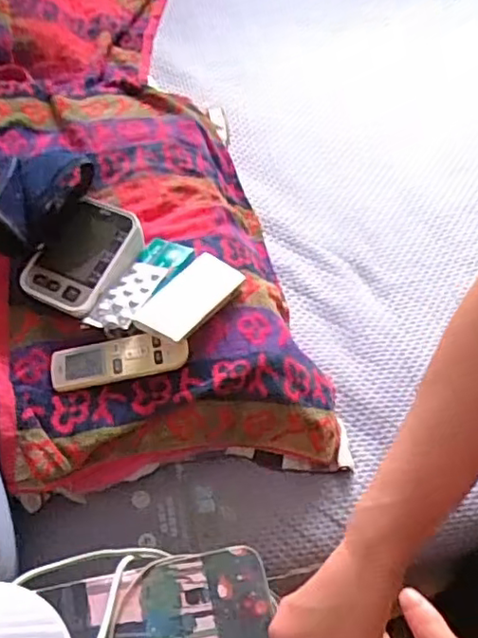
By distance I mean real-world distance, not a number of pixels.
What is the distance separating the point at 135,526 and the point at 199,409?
0.167 meters

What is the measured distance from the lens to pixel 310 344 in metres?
0.897

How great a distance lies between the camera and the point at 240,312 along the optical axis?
77.5cm

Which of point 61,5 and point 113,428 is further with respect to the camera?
point 61,5

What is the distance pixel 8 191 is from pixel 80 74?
495 mm

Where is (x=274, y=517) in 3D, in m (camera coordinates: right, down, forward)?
(0.044, 0.246, 0.759)

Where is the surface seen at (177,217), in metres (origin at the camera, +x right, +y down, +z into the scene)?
(-0.084, -0.136, 0.875)

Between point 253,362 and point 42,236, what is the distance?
0.983 ft

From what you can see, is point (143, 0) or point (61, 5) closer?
point (61, 5)

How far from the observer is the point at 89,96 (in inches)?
39.00

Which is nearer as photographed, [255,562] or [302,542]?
[255,562]

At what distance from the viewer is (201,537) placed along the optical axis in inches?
28.97

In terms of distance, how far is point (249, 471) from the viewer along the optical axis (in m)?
0.792

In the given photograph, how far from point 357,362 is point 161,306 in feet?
1.028

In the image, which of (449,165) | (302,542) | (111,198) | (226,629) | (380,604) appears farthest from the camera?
(449,165)

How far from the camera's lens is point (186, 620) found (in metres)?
0.567

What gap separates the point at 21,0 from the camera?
1175 mm

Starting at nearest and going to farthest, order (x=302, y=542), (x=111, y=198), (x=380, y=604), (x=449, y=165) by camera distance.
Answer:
(x=380, y=604) → (x=302, y=542) → (x=111, y=198) → (x=449, y=165)

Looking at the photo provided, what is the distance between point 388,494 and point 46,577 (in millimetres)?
374

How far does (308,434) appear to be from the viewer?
2.513ft

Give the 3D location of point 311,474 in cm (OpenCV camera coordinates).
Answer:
(9.3, 20.0, 79.3)

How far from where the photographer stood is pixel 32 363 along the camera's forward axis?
720 mm

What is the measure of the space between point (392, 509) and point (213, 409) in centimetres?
36.2
